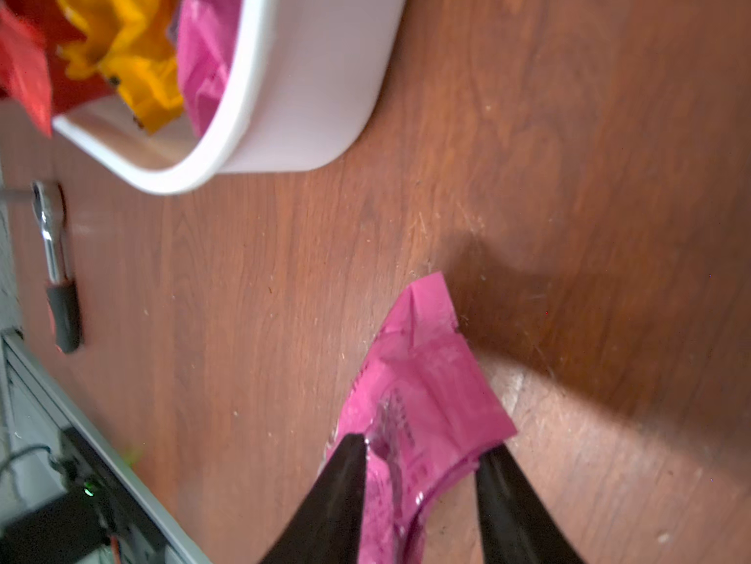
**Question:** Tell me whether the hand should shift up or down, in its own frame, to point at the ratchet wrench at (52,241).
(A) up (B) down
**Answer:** (B) down

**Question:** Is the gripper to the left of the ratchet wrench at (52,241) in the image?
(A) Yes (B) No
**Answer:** (B) No

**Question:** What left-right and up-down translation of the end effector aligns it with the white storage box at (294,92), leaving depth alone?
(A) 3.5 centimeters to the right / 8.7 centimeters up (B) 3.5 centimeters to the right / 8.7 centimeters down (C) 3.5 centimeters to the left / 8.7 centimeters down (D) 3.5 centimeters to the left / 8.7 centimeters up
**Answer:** (D) 3.5 centimeters to the left / 8.7 centimeters up

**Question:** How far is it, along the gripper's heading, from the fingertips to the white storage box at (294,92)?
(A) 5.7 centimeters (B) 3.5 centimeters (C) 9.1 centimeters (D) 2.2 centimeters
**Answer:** (B) 3.5 centimeters

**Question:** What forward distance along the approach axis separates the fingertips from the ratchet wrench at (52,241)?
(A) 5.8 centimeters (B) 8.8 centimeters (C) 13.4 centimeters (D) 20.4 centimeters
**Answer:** (D) 20.4 centimeters

